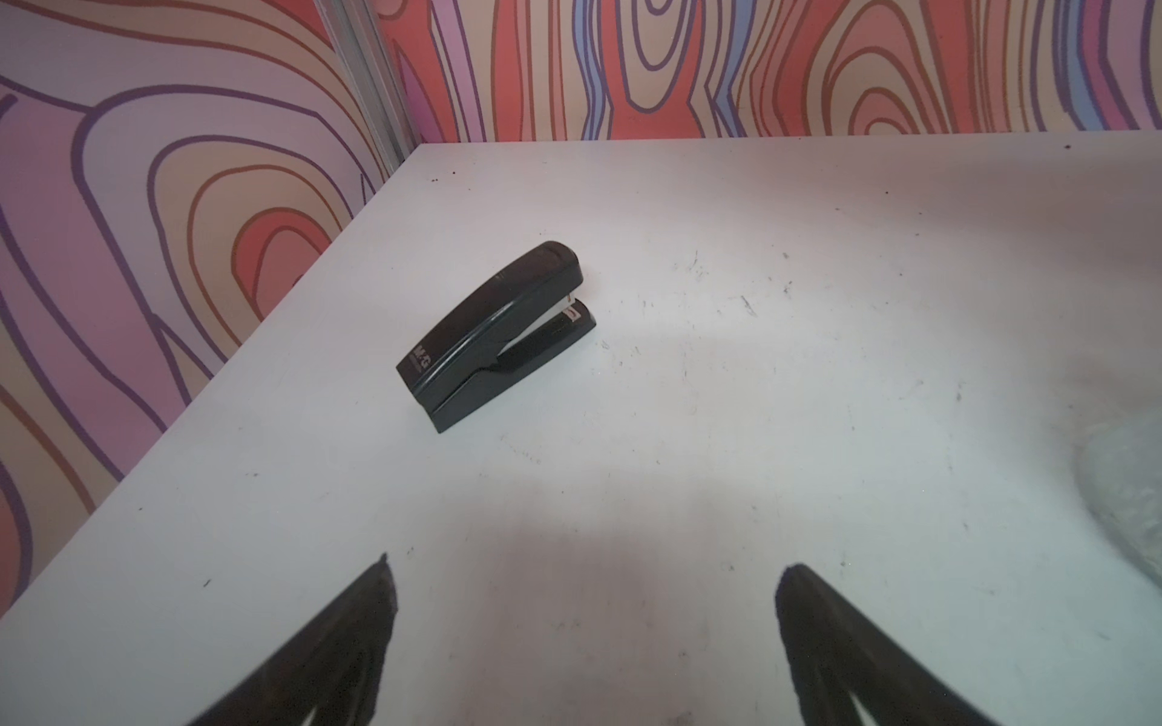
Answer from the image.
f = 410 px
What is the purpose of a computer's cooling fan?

A cooling fan moves air through the computer to carry heat away from its components.

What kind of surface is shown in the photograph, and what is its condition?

A white, flat surface with dark marks

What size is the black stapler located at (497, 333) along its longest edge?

It's 9.7 centimetres long.

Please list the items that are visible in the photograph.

Black stapler, translucent object at right edge, two dark gripper fingers

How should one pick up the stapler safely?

Grasp it around the middle of its body without pressing the two arms together, so that no staple is ejected.

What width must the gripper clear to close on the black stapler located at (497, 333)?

Around 4.8 centimetres, I'd say.

